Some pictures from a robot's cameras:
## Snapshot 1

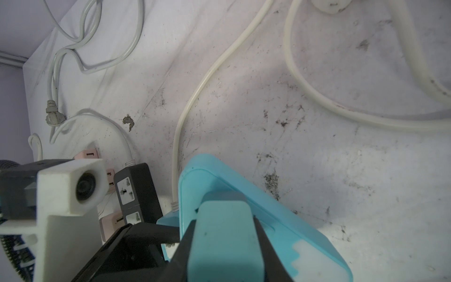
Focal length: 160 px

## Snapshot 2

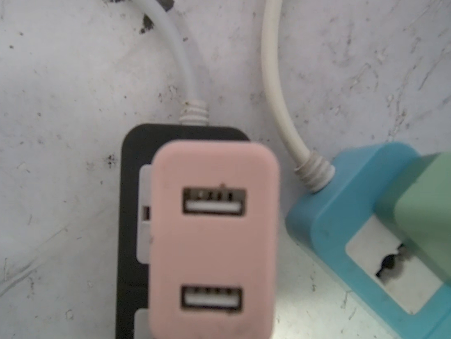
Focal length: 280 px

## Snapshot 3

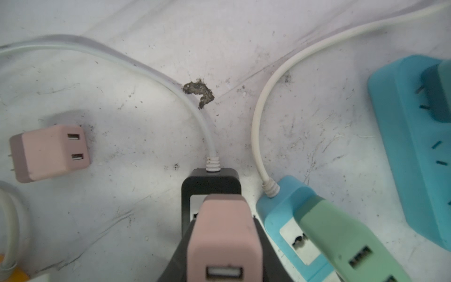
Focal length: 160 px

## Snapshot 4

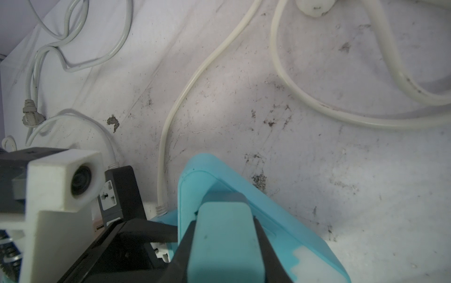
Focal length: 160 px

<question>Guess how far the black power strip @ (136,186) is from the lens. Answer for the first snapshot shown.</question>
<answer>Approximately 0.235 meters.</answer>
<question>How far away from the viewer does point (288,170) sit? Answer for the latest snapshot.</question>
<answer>Approximately 0.158 meters.</answer>
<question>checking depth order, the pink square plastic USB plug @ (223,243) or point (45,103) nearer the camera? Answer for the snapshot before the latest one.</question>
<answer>The pink square plastic USB plug @ (223,243).</answer>
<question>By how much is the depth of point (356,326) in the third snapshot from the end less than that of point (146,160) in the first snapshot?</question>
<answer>0.133 meters.</answer>
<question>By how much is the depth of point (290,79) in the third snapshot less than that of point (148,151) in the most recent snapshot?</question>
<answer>0.078 meters.</answer>
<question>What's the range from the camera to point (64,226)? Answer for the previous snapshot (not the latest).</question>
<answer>Approximately 0.161 meters.</answer>
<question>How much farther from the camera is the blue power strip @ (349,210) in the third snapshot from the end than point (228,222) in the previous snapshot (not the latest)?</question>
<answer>0.035 meters.</answer>
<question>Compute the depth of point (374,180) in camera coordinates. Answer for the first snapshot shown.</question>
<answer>Approximately 0.134 meters.</answer>
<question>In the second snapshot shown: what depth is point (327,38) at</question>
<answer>Approximately 0.135 meters.</answer>
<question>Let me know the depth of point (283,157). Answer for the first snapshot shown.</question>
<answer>Approximately 0.166 meters.</answer>
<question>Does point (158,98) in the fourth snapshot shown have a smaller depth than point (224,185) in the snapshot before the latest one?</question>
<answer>No.</answer>
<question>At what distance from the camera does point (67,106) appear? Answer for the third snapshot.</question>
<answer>Approximately 0.163 meters.</answer>
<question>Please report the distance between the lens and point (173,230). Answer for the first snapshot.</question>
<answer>Approximately 0.140 meters.</answer>
